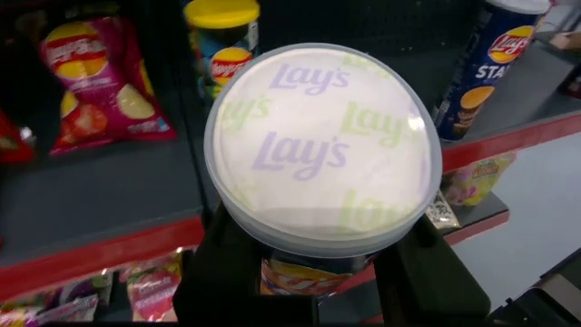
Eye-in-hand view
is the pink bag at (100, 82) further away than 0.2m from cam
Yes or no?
yes
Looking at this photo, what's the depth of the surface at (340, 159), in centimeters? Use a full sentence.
The surface at (340, 159) appears at a camera distance of 6.9cm.
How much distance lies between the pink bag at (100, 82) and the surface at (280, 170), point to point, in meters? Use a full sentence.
The Euclidean distance from the pink bag at (100, 82) to the surface at (280, 170) measures 0.421m.
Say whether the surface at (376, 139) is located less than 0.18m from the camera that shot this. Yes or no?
yes
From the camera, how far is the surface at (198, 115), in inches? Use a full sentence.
From where the picture was taken, the surface at (198, 115) is about 19.1in away.
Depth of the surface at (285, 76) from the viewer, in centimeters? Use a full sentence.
The camera is separated from the surface at (285, 76) by 7.9cm.
